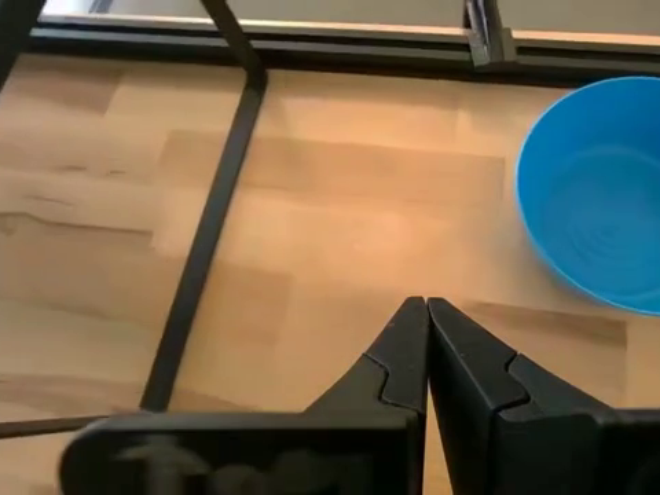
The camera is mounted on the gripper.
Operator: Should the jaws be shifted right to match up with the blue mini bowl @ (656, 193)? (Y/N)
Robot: Y
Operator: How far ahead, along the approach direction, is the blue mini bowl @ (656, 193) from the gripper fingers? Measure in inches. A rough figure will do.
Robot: around 6 inches
